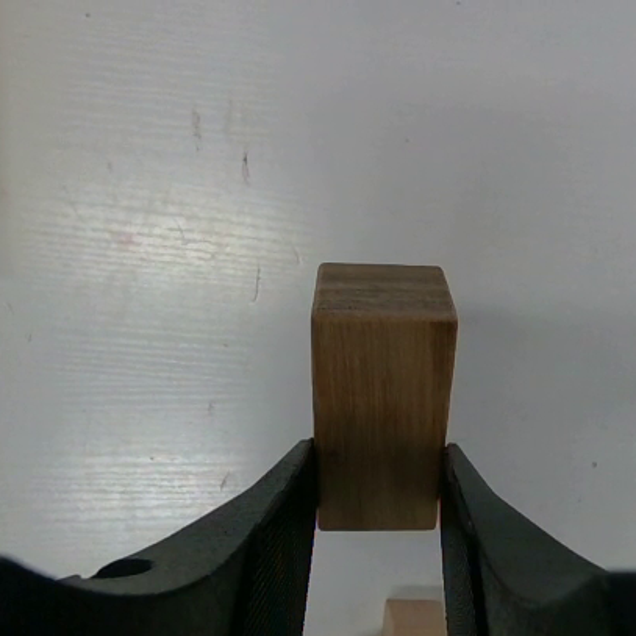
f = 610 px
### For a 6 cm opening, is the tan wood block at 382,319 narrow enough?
yep

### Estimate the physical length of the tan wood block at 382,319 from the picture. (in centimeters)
roughly 6.3 cm

